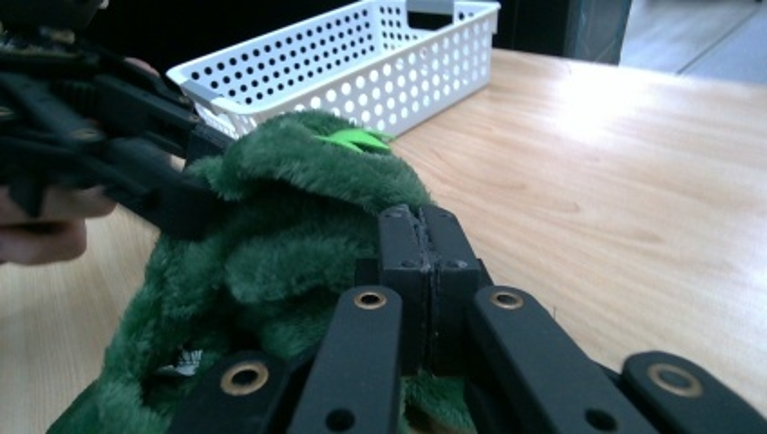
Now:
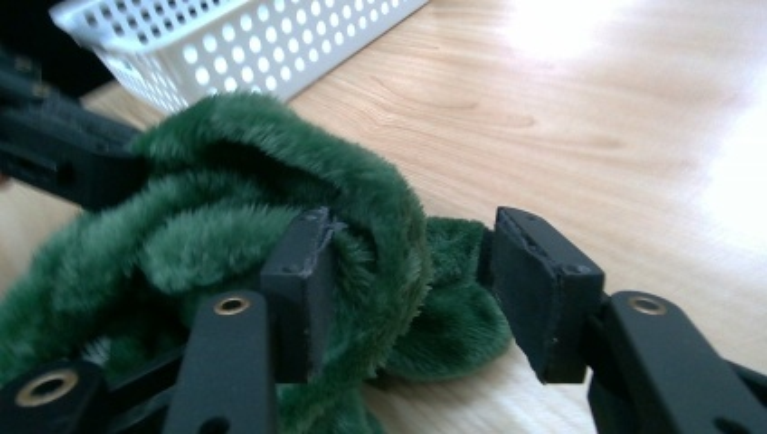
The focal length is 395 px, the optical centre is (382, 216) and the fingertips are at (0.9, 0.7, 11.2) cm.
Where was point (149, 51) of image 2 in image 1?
[249, 112]
